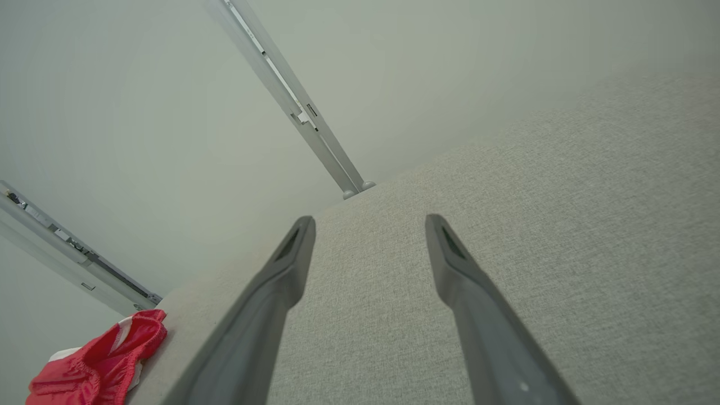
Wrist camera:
Determine the distance from the surface at (537, 26) to the garment at (100, 363).

roughly 0.980 m

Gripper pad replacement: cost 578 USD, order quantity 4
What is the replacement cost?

578 USD

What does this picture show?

A tilted view past two grey gripper fingers of a grey fabric-like surface, with a bunched-up red and white cloth item at the lower left.

How far does the garment at (100, 363) lie from the point of view of this shot?

roughly 0.377 m

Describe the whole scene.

Two grey gripper fingers reach in from the bottom over a speckled grey surface. A shiny red cloth item with white parts lies bunched up at the lower left. Behind the surface is a plain pale wall or panel with two metal uprights, all seen at a tilt.

